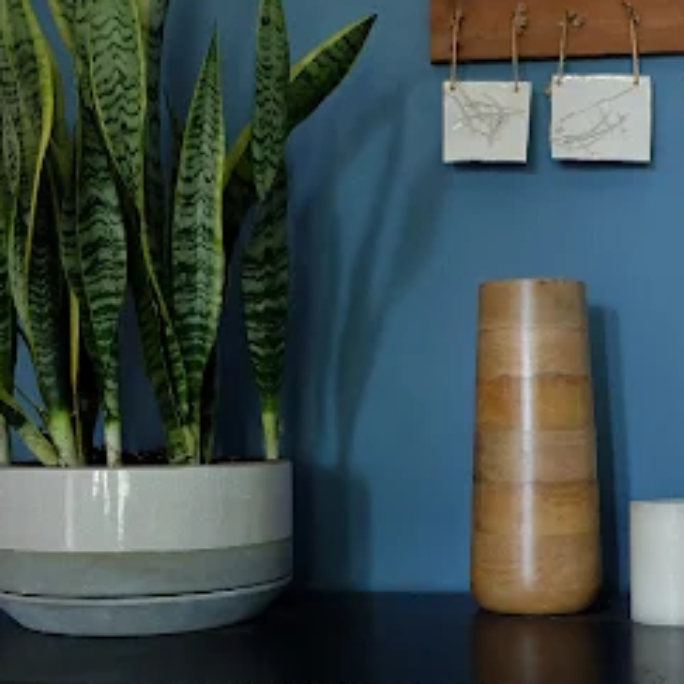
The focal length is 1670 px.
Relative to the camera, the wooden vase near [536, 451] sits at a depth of 1.36 m.
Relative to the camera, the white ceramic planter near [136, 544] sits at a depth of 1.26 m.
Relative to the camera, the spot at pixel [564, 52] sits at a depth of 1.51 m.
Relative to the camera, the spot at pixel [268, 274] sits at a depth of 1.36 m.
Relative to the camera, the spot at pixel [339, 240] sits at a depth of 1.55 m.
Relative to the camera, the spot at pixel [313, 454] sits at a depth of 1.56 m.
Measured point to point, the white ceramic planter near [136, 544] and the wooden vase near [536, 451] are 0.33 m apart.
